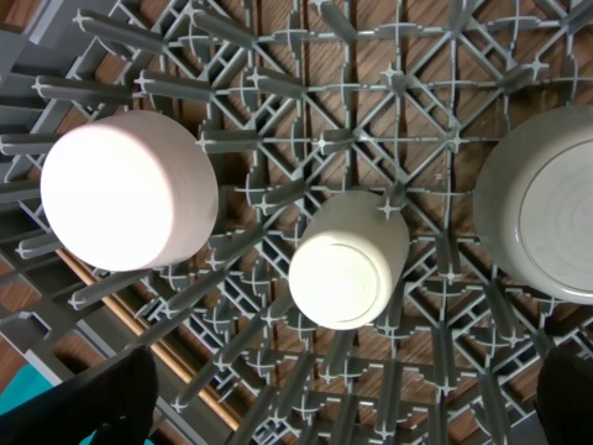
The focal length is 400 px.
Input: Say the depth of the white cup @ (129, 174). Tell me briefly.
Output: It's 9.9 in away.
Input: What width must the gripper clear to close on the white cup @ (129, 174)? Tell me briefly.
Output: About 4.4 in across.
